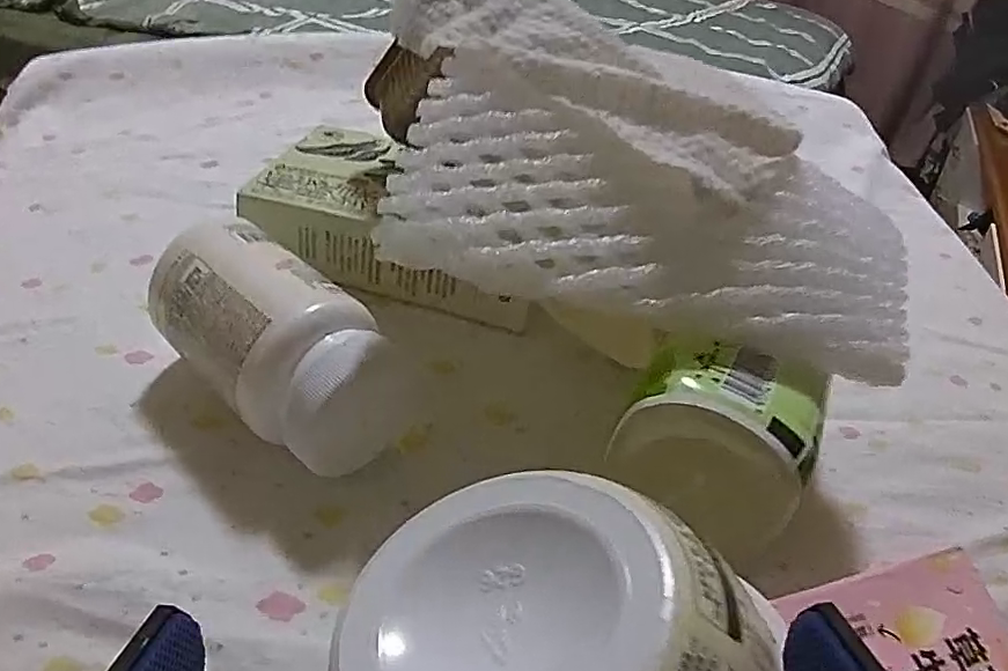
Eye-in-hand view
**Sorting the green-labelled jar and the white bottle located at (x=271, y=343) by pixel x in descending order, which comes first, the green-labelled jar or the white bottle located at (x=271, y=343)?**
the green-labelled jar

**If objects are stored in an array ordered by image column, with index 0 at the left, which gets index 0: the white bottle located at (x=271, y=343) or the green-labelled jar?**
the white bottle

